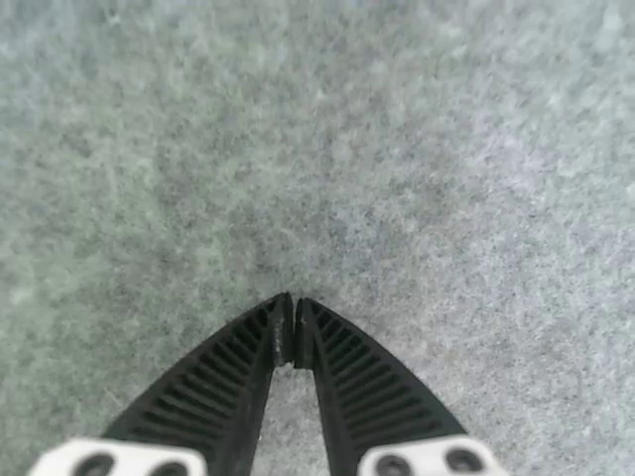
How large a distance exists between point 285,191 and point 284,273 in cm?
2.2

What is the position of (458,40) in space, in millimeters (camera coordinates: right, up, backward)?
(39, 52, -122)

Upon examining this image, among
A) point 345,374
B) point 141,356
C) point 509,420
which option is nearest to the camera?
point 345,374

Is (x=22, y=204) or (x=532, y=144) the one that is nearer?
(x=22, y=204)

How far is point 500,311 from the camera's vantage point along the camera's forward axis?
13.5cm

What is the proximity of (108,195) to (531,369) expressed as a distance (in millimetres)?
131

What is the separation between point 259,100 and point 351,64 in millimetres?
26

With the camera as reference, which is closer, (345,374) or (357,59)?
(345,374)

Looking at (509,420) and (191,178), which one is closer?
(191,178)

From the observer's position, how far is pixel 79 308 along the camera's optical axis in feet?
0.37

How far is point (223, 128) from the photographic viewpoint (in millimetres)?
113

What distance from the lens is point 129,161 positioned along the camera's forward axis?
0.11 metres

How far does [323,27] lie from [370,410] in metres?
0.09

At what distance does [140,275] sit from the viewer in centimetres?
11.3

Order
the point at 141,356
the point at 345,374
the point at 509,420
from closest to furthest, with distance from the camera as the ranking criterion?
the point at 345,374 < the point at 141,356 < the point at 509,420

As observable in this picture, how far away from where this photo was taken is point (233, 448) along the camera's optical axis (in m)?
0.08

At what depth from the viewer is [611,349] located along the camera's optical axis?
14.4 centimetres

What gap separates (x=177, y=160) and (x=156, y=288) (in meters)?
0.03

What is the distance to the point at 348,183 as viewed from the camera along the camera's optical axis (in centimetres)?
12.1

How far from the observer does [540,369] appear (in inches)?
5.52

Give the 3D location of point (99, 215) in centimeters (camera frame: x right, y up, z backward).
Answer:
(-5.2, 0.4, -11.0)

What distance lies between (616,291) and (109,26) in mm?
161

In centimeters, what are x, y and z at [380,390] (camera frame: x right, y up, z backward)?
(1.4, -3.2, -9.1)
